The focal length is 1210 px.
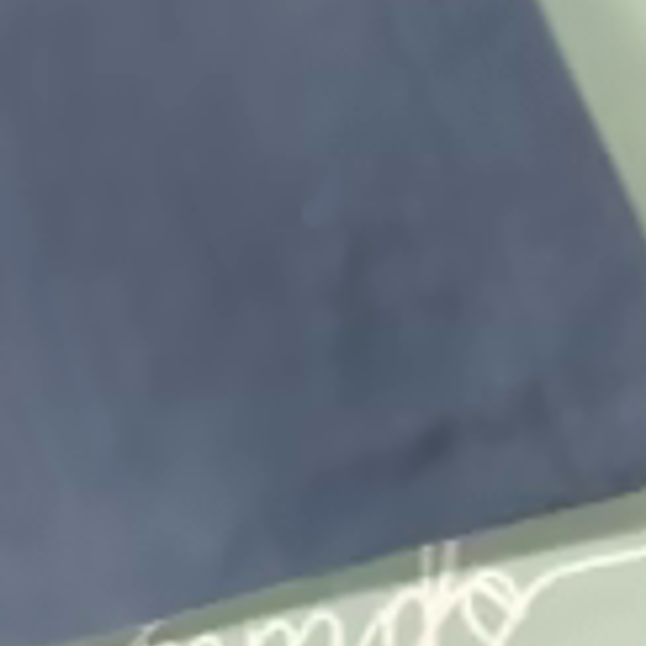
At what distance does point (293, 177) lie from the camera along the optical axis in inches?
9.00

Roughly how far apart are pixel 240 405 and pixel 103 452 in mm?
39

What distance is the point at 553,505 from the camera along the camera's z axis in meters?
0.214

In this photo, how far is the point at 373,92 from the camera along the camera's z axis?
0.718 feet

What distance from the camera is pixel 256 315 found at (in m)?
0.236

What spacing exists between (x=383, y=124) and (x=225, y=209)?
36mm

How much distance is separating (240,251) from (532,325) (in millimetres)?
58

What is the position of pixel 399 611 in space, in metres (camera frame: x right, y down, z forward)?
(0.015, 0.055, 0.232)

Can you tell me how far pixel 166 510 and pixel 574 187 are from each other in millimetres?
106

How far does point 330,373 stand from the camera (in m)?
0.231

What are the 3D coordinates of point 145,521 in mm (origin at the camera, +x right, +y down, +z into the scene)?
(-38, 43, 257)

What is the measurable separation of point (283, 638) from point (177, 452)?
0.044 meters

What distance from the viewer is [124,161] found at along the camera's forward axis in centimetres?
24.6

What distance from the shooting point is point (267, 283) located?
0.234 m

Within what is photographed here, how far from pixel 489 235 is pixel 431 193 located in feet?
0.041

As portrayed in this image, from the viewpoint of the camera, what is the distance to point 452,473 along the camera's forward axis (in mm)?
223

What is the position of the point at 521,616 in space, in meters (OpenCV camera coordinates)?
(0.036, 0.053, 0.220)

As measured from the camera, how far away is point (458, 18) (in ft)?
0.693
